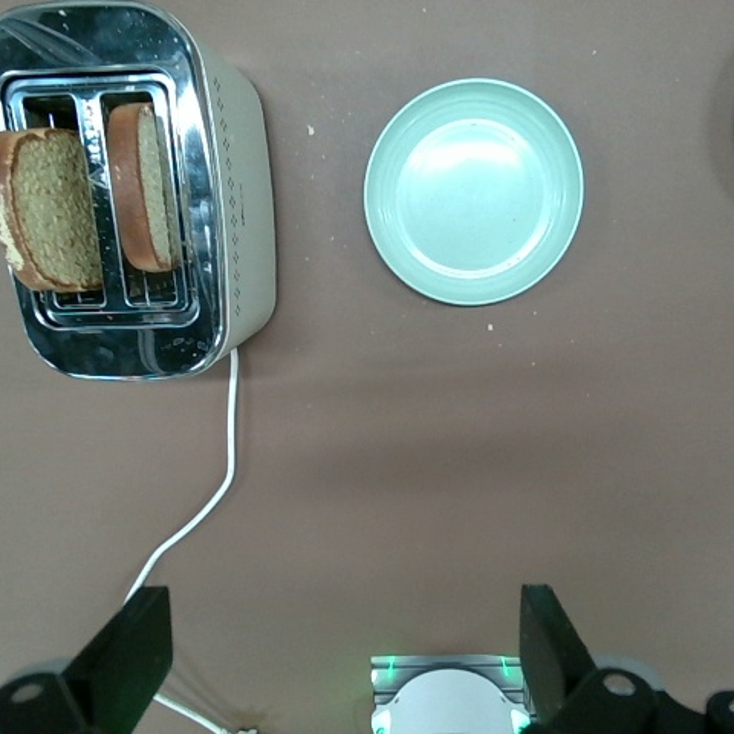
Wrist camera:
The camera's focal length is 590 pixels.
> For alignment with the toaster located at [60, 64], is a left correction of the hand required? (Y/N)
Y
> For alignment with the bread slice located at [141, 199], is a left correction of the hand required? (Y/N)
Y
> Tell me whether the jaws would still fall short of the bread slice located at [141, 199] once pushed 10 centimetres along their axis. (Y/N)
Y
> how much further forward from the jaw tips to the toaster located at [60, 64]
231 millimetres
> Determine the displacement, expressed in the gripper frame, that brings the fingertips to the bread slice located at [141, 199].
137 millimetres to the left, 149 millimetres up, 204 millimetres forward
